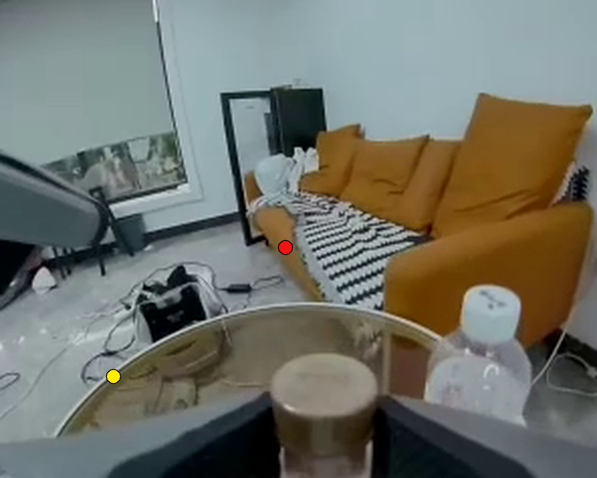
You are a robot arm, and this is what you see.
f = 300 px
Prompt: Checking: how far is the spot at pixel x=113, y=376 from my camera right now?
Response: 0.46 meters

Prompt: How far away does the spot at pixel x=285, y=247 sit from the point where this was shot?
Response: 1.38 meters

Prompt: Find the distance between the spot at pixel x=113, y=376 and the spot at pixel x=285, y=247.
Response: 0.97 meters

